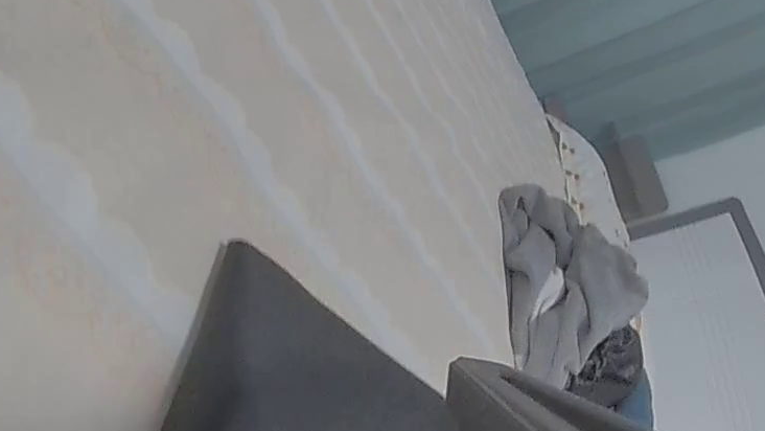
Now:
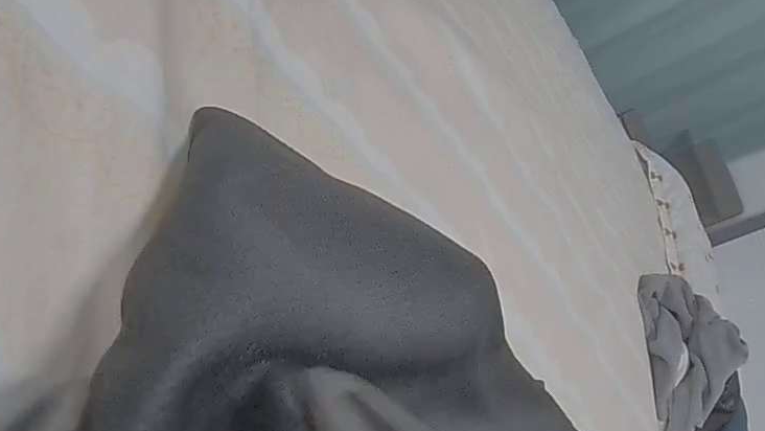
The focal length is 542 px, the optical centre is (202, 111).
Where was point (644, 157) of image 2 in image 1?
[554, 125]
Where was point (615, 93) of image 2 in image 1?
[536, 69]
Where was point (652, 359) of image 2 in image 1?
[510, 275]
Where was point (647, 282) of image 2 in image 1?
[514, 192]
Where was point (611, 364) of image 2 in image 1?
[399, 199]
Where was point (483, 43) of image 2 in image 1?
out of view
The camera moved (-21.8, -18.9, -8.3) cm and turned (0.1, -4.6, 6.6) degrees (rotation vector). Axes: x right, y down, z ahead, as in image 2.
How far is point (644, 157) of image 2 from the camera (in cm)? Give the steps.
Same point in image 1: (554, 125)
Lens distortion: too large to triangulate
Estimated depth ≈ 125.1 cm
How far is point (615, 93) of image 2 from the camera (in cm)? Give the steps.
Same point in image 1: (536, 69)
Lens distortion: too large to triangulate
Estimated depth ≈ 147.7 cm
